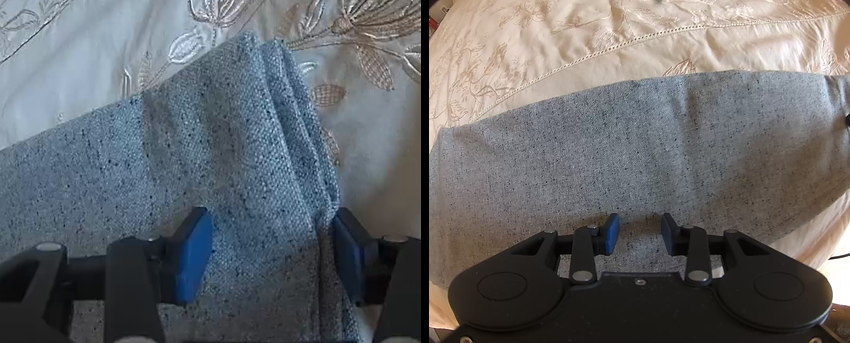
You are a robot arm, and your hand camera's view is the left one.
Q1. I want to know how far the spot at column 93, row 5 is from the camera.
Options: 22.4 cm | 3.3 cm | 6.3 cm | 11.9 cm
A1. 22.4 cm

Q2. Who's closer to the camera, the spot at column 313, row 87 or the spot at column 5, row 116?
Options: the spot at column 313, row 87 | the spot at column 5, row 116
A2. the spot at column 313, row 87

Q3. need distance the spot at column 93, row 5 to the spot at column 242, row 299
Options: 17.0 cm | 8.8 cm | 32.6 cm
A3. 17.0 cm

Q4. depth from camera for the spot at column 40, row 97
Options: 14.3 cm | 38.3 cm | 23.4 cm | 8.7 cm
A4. 23.4 cm

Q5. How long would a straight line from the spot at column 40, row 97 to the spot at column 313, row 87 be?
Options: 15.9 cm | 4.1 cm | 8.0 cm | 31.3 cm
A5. 15.9 cm

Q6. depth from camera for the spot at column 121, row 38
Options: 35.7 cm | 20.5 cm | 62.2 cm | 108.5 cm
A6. 20.5 cm

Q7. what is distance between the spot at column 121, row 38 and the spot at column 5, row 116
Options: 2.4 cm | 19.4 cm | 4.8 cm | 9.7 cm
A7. 9.7 cm

